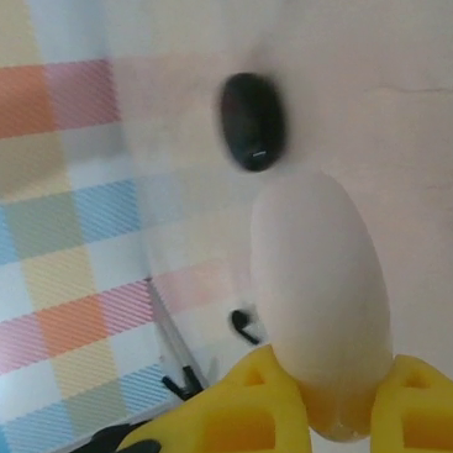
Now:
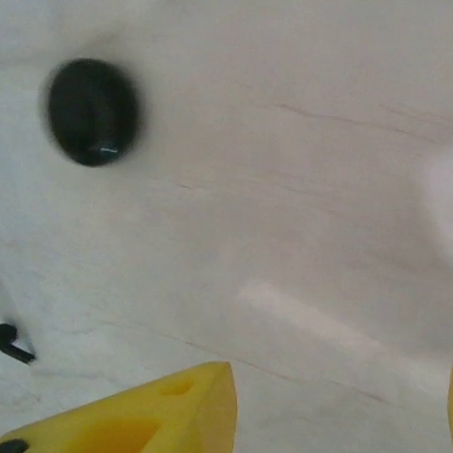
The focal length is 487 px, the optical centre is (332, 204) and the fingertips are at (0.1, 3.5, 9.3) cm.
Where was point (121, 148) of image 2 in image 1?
[274, 150]
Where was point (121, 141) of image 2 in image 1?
[272, 144]
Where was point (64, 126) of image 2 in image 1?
[233, 139]
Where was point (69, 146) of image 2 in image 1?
[238, 156]
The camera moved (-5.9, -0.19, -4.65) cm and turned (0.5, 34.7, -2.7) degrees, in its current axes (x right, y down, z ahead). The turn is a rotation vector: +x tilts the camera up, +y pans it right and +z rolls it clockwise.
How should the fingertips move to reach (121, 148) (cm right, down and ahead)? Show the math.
In image 1: (274, 150)
Lens distortion: small
With the camera's turn undone = (274, 150) rotated by (-0.5, -34.7, 2.7) degrees = (-94, 126)
Disparity in x = -94 - 121 = -215 px
Pixels from centre = -94 - 332 = -426 px
Depth = (focal length * move right - pixels from centre * move ahead) / disparity = (487 * (-5.9) - (-426) * (-4.65)) / (-215) = (-2873.3 - 1980.9) / (-215) = -4854.2 / (-215) = 22.6 cm
Right of the camera = (x - centre x) * depth / focal length = (121 - 332) * 22.6 / 487 = -9.8 cm
Down from the camera = (y - centre y) * depth / focal length = (148 - 204) * 22.6 / 487 = -2.6 cm
From the fingertips = (right, down, depth) - fingertips = (-9.8, -2.6, 22.6) - (0.1, 3.5, 9.3) = (-9.9, -6.1, 13.3) cm
Would the fingertips close on that exact spot? no
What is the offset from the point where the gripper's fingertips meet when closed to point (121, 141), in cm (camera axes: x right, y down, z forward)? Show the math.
In image 1: (272, 144)
Lens distortion: small
With the camera's turn undone = (272, 144) rotated by (-0.5, -34.7, 2.7) degrees = (-97, 117)
Disparity in x = -97 - 121 = -218 px
Pixels from centre = -97 - 332 = -429 px
Depth = (focal length * move right - pixels from centre * move ahead) / disparity = (487 * (-5.9) - (-429) * (-4.65)) / (-218) = (-2873.3 - 1994.85) / (-218) = -4868.15 / (-218) = 22.3 cm
Right of the camera = (x - centre x) * depth / focal length = (121 - 332) * 22.3 / 487 = -9.7 cm
Down from the camera = (y - centre y) * depth / focal length = (141 - 204) * 22.3 / 487 = -2.9 cm
From the fingertips = (right, down, depth) - fingertips = (-9.7, -2.9, 22.3) - (0.1, 3.5, 9.3) = (-9.8, -6.4, 13.0) cm
Would the fingertips close on that exact spot? no
